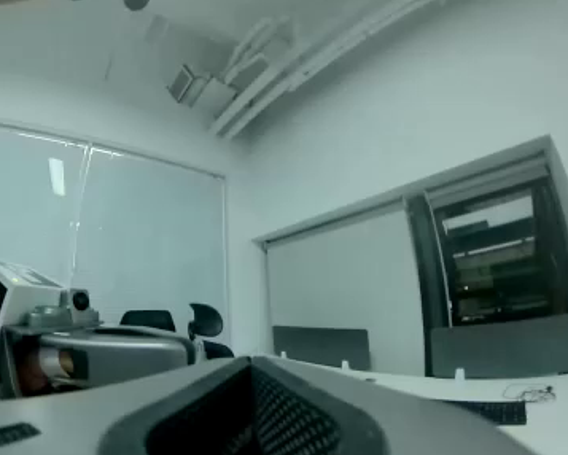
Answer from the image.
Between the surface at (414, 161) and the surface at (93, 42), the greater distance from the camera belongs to the surface at (93, 42).
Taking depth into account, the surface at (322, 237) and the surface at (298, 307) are 0.58 meters apart.
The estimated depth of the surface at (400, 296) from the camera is 1.34 meters.
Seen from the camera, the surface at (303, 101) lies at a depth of 1.97 meters.
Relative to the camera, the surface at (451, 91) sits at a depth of 1.14 meters.
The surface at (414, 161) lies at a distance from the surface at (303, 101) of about 1.16 meters.
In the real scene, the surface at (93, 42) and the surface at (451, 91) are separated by 2.86 meters, point to point.
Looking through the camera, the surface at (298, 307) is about 1.84 meters away.
